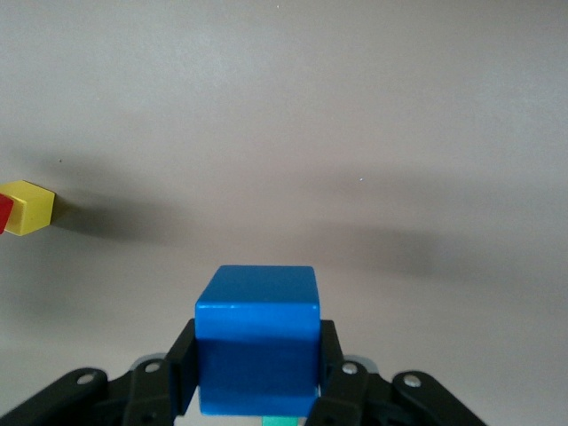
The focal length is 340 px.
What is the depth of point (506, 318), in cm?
44.6
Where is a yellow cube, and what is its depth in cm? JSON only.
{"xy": [31, 205], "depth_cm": 42.1}
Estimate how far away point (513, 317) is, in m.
0.445
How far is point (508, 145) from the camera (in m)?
0.387
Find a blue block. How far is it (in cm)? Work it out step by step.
Position in the image: (257, 351)
Edge pixels: (196, 341), (319, 341)
Span in pixels = 319 − 196 = 123 px
Actual span ≈ 4.8 cm
Depth = focal length × actual span ÷ span in pixels = 340 × 4.8 ÷ 123 = 13.3 cm
